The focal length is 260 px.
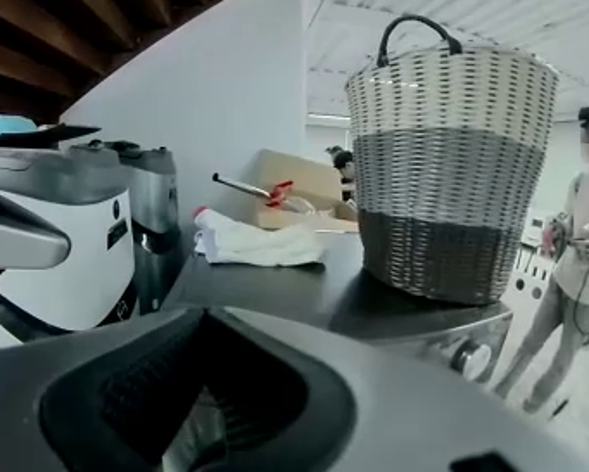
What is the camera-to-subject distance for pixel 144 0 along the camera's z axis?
0.879 metres

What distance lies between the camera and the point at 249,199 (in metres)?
1.799

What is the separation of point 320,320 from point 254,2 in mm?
1902

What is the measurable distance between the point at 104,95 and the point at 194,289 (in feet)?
5.554

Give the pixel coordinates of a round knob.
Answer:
(479, 355)

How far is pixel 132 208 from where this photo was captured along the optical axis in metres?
1.011

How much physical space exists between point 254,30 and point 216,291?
1.730m

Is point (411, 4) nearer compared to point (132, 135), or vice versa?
point (132, 135)

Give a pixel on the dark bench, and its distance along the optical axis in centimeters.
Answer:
(339, 301), 45.4 centimeters

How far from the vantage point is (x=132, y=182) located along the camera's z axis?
0.984m

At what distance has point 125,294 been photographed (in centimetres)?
67.0

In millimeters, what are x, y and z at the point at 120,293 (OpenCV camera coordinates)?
(-467, 181, 617)

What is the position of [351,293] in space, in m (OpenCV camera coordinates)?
(0.102, 0.101, 0.488)

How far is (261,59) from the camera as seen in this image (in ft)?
4.836

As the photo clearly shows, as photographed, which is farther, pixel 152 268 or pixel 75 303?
pixel 152 268

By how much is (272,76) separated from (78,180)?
1.511m

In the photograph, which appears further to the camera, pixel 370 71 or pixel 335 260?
pixel 335 260

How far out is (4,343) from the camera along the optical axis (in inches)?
12.30

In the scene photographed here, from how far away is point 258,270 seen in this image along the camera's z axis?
20.98 inches
